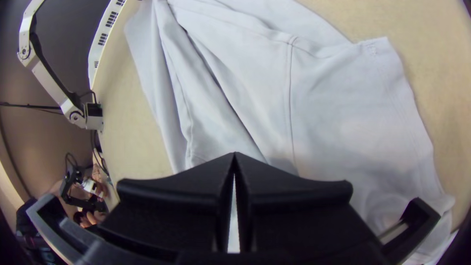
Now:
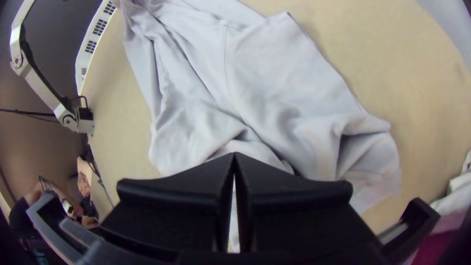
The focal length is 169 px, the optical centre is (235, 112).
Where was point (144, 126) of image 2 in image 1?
[150, 128]
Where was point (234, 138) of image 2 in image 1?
hidden
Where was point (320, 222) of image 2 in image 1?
on the gripper
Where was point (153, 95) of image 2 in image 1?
[158, 94]
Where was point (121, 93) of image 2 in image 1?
[128, 89]
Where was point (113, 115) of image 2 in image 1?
[120, 113]
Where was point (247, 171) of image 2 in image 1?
on the gripper
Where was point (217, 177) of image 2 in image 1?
on the gripper
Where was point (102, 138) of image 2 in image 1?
[111, 136]
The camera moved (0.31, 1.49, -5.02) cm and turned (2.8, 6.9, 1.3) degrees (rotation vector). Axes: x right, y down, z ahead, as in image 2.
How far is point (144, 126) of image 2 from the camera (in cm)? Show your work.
In image 1: (150, 128)
Lens distortion: too large to triangulate
Depth by eye: about 26.5 cm
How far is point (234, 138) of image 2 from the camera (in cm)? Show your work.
In image 1: hidden, so can't triangulate
Depth by eye: about 15.9 cm
